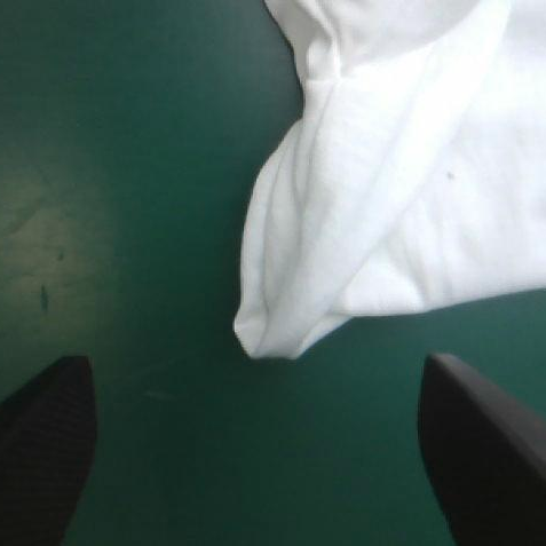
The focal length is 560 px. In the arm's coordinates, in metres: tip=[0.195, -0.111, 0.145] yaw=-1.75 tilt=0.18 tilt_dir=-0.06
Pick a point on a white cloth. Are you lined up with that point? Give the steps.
White cloth: at (449, 171)
Spot straight below the gripper: (264, 325)
Offset right in the picture: about 0.056 m
Offset up in the picture: about 0.043 m
Picture right, in the arm's axes = (cos(yaw), sin(yaw)) = (cos(-1.75), sin(-1.75)) = (-0.178, -0.984)
Picture up, in the arm's axes = (-sin(yaw), cos(yaw)) = (0.984, -0.178)
Move = offset right * picture right + offset up * picture up = 0.056 * (-0.178, -0.984) + 0.043 * (0.984, -0.178) = (0.032, -0.063) m
Target = tip + move = (0.195, -0.111) + (0.032, -0.063) = (0.227, -0.174) m
Distance to move = sqrt(0.032^2 + (-0.063)^2) = 0.071 m
Lined up (within 0.02 m)? 0.071 >= 0.02, so no
